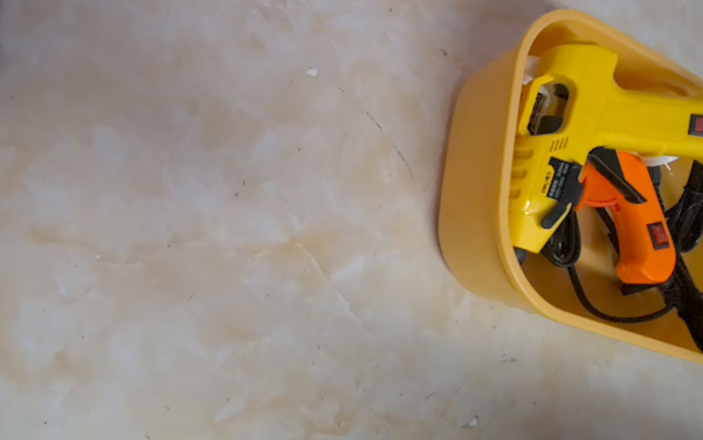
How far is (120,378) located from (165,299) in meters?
0.040

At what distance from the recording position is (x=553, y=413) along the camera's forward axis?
0.357 meters

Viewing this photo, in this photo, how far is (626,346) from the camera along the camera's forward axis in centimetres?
39.7

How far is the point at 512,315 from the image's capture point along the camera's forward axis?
34.6 cm

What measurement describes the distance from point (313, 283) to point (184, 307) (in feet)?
0.238

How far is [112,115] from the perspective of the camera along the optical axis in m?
0.227

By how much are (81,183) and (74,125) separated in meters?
0.027

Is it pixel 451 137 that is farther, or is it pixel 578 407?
pixel 578 407

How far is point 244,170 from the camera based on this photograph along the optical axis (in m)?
0.260

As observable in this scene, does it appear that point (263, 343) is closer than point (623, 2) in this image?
Yes

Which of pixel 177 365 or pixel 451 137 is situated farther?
pixel 451 137

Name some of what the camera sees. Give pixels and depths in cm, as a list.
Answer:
- yellow storage box [475,180]: 28.4 cm
- yellow glue gun [618,114]: 28.6 cm

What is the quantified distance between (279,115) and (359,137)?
52 millimetres

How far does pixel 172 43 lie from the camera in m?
0.246

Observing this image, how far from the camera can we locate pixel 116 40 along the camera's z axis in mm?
231

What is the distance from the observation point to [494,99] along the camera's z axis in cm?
28.6

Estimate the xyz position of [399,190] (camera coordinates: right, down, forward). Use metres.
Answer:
(0.026, -0.017, 0.311)

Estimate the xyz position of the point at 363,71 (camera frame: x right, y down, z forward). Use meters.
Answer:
(0.005, -0.084, 0.306)
